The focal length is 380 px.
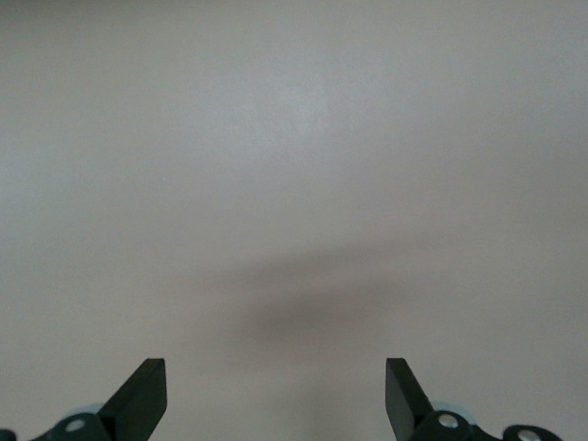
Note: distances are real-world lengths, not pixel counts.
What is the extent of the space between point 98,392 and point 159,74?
0.537 m

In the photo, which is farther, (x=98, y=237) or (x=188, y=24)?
(x=98, y=237)

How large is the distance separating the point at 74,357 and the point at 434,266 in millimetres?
616

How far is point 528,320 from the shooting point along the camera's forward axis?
1.963 ft

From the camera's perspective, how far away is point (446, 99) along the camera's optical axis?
0.555 meters

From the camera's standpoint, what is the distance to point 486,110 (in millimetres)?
555

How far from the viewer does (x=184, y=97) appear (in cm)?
56.7

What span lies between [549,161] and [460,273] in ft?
0.715

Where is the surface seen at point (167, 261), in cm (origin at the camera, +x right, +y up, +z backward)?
(-20.3, -6.7, -60.3)

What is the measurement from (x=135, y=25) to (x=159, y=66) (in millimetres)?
67

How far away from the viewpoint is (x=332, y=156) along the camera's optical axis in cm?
57.2

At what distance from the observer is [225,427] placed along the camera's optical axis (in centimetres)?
64.2

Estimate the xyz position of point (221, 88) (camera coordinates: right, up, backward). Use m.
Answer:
(-0.108, 0.198, -0.563)

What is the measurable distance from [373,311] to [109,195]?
459 millimetres

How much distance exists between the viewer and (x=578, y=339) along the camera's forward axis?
1.969 ft

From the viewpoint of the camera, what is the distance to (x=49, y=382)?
25.20 inches

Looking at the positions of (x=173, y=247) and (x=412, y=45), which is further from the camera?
(x=173, y=247)

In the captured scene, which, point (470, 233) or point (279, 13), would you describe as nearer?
point (279, 13)

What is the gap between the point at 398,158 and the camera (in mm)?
569

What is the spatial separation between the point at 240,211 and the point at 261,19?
28.6 cm

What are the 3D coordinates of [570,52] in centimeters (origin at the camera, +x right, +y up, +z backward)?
(40.5, 24.7, -54.0)
